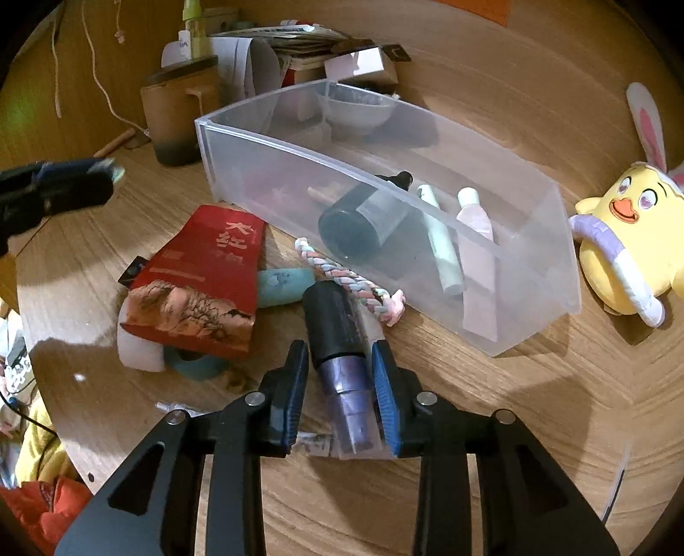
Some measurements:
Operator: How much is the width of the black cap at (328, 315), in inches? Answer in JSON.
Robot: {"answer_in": 0.9}
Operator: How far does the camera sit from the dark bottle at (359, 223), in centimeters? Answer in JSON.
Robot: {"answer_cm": 13.8}
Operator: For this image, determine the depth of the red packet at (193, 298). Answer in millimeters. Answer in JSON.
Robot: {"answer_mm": 92}
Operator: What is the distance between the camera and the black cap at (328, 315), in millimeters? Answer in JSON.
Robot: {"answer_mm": 125}
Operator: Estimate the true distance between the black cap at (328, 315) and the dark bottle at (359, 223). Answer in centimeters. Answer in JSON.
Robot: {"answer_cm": 5.2}
